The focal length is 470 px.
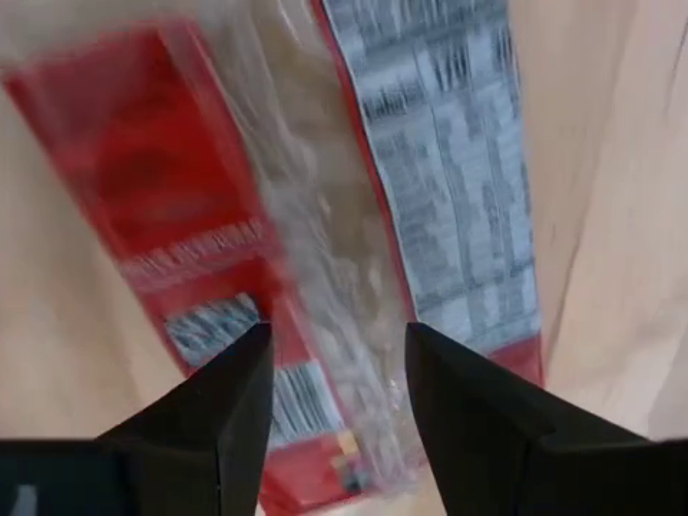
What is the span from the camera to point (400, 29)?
0.299 ft

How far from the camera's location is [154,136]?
0.09 m

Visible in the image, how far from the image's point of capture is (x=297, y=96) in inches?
3.66

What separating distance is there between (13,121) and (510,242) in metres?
0.12

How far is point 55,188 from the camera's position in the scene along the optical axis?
98mm

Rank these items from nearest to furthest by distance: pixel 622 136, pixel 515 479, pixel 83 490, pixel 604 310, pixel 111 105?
1. pixel 83 490
2. pixel 515 479
3. pixel 111 105
4. pixel 622 136
5. pixel 604 310

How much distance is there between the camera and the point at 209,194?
0.10 metres

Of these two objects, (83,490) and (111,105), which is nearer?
(83,490)

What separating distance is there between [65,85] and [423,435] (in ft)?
0.32

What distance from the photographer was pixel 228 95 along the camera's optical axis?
89mm

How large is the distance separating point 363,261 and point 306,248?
0.01 metres

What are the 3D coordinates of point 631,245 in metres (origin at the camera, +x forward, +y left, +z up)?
(0.143, -0.083, 0.004)

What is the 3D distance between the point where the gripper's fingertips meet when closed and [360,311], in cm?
1.2

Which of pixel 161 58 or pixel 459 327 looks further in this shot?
pixel 459 327

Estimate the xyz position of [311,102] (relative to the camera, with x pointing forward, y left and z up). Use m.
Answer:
(0.094, 0.007, 0.032)

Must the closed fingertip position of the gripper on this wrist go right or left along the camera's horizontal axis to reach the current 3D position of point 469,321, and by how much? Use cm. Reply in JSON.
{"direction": "right", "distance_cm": 3.3}

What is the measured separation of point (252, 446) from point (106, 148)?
0.209 feet

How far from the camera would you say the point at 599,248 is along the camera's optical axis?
14.1 centimetres

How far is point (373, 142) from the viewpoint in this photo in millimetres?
100

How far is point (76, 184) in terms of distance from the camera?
9.0 cm

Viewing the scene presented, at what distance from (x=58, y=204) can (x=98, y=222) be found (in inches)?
0.56

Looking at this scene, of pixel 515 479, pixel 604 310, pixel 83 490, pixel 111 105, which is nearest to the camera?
pixel 83 490

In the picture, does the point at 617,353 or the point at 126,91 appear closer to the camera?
the point at 126,91

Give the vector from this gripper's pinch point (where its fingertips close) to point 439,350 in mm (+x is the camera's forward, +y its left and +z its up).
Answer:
(-18, -18, 1)

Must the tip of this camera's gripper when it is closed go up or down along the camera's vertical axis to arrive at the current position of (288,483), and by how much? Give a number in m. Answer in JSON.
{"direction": "down", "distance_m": 0.049}

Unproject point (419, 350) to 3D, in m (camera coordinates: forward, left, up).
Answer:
(0.096, -0.015, -0.019)

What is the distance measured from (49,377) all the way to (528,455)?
12.1 centimetres
